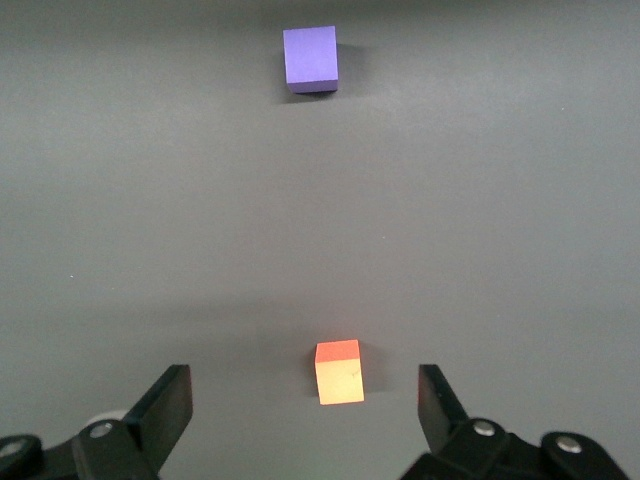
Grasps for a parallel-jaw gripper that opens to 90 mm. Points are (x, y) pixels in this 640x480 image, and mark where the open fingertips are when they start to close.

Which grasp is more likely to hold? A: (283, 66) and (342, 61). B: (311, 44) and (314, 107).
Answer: A

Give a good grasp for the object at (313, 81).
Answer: [[280, 65], [345, 60]]

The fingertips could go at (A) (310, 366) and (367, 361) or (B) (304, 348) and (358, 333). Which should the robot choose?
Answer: A

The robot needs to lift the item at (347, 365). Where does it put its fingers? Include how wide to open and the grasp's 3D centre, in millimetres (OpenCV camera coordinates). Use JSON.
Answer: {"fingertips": [[311, 372], [367, 367]], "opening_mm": 81, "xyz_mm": [25, 184, 555]}

